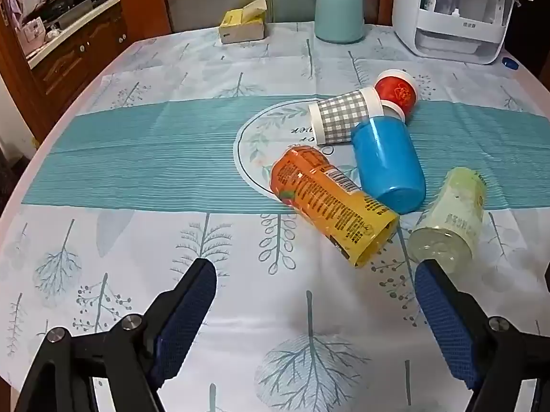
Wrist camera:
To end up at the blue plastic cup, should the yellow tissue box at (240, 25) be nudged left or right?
Right
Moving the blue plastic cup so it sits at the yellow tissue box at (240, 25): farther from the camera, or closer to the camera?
Farther
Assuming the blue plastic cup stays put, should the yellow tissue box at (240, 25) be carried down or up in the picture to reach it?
Down
